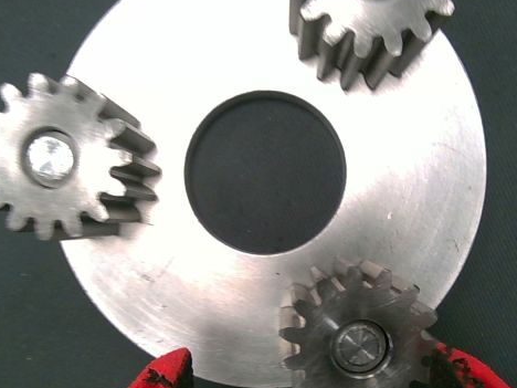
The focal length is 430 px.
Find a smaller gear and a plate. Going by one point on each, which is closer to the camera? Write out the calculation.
Smaller gear: pixel (358, 342), depth ≈ 9.8 cm
Plate: pixel (248, 55), depth ≈ 12.6 cm
Depths: 9.8 < 12.6
Closer: smaller gear
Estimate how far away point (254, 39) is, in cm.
12.5
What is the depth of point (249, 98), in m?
0.132
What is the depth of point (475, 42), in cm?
13.3
